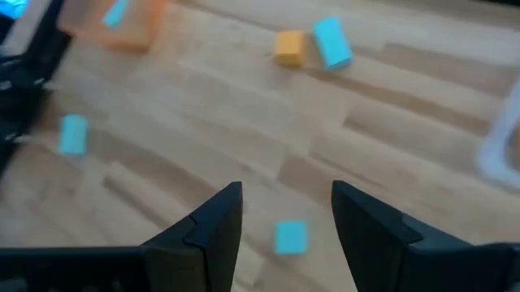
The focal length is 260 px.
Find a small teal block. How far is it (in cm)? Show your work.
Location: (331, 39)
Edges: (324, 19), (341, 67)
Size in pixels = sqrt((341 - 324)**2 + (67 - 19)**2) = 51 px
Physical size ~ 6.4 cm
Distance from the camera = focal length * physical size / size in pixels = 260 * 6.4 / 51 = 32.6 cm
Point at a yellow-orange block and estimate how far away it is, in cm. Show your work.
Location: (289, 39)
Edges: (287, 65), (290, 31)
Size in pixels = sqrt((290 - 287)**2 + (65 - 31)**2) = 34 px
Physical size ~ 4.0 cm
Distance from the camera = focal length * physical size / size in pixels = 260 * 4.0 / 34 = 30.6 cm
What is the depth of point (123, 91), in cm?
42.7
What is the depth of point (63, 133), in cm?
40.8
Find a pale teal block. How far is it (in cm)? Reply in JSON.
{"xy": [114, 15], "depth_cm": 38.2}
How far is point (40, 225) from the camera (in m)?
0.432
